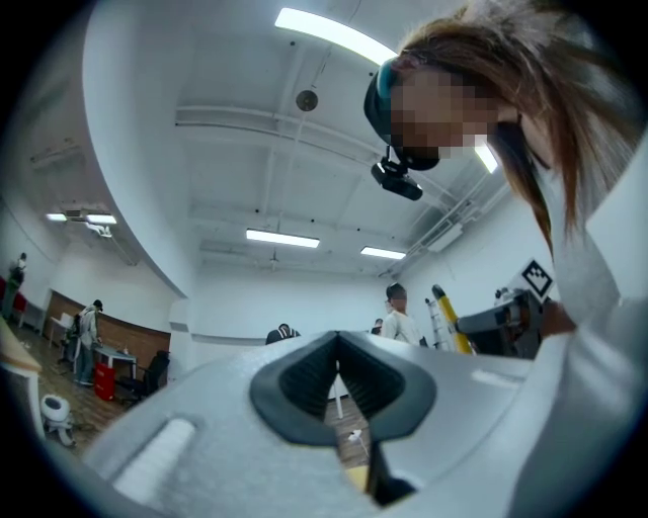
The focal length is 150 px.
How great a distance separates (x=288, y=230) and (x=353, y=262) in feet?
6.132

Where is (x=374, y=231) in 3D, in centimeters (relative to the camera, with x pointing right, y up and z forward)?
(101.5, 57.3, 326.7)

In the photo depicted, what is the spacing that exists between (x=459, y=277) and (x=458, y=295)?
0.427 m

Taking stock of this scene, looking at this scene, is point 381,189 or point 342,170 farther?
point 381,189

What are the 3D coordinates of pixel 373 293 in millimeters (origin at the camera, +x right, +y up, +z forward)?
(1195, -983, 3906)

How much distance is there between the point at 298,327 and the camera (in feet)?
9.027

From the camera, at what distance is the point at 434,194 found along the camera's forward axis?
8.387 ft

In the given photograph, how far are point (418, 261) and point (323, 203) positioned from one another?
3249 millimetres

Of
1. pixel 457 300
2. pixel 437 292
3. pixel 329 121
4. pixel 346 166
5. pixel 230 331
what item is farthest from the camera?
pixel 457 300

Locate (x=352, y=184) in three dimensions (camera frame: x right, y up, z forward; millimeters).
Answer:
(400, 1176, 2317)

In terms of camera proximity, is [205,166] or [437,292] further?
[205,166]

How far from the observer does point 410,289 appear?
4.144 m

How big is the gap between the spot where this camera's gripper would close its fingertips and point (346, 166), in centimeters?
223.3

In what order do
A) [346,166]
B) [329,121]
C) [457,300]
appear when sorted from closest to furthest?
1. [329,121]
2. [346,166]
3. [457,300]

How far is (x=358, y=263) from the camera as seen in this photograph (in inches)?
153.01

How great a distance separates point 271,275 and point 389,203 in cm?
278.1

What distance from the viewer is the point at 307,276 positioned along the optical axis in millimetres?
3447

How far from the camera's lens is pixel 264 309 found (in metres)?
2.693

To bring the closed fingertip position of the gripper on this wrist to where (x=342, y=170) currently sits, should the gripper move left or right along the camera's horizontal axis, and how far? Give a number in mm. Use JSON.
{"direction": "right", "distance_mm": 210}

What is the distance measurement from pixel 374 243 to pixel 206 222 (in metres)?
3.387

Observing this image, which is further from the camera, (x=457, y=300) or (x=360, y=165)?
(x=457, y=300)

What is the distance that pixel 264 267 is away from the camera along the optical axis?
10.302 ft

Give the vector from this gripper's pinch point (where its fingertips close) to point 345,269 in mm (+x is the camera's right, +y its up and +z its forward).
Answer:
(434, -262, 3674)

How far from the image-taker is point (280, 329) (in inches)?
74.23

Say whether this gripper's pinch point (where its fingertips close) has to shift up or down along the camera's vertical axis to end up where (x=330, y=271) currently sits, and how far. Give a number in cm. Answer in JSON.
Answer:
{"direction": "down", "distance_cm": 31.2}

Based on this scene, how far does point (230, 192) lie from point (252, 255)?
4.268 ft

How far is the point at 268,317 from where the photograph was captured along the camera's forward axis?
8.665ft
